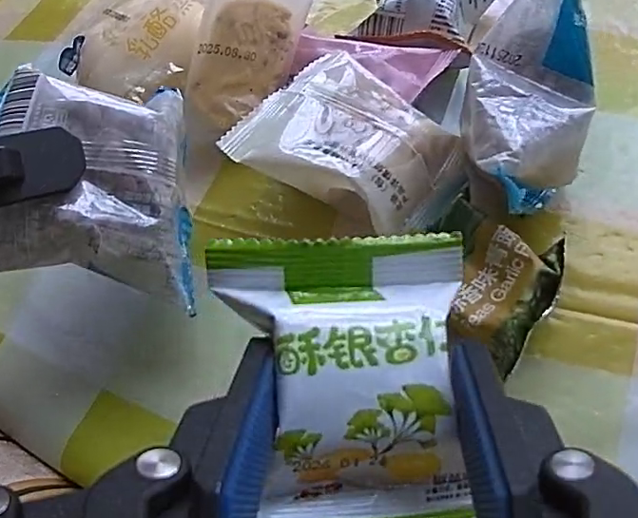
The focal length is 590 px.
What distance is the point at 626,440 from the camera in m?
0.152

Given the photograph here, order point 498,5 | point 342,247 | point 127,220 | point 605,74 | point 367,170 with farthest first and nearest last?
point 498,5 > point 605,74 > point 367,170 > point 127,220 > point 342,247

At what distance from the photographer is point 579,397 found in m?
0.162

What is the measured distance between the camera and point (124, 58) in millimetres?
233

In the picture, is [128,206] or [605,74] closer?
[128,206]

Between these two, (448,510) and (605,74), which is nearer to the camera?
(448,510)

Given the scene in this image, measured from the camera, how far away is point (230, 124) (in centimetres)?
22.6

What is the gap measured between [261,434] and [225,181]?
14.7 centimetres

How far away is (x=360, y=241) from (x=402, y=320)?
0.072 ft

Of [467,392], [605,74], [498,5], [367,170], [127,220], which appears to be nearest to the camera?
[467,392]

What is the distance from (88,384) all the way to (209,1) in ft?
0.518

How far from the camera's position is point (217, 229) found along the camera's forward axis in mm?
222

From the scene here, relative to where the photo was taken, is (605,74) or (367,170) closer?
(367,170)

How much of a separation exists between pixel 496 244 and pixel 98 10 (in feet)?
0.966

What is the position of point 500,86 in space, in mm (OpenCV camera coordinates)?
(55, -52, 166)

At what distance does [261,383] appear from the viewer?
0.349ft

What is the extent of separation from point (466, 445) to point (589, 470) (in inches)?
1.07

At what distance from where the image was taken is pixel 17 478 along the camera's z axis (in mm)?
164

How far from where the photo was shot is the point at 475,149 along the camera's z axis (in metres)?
0.164

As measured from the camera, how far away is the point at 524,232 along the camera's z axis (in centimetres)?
19.5

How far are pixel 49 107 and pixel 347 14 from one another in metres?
0.171

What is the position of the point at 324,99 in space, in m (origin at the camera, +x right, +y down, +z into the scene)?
(0.002, -0.056, 0.199)

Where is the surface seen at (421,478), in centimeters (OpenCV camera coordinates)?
(2.1, 4.7, 11.6)
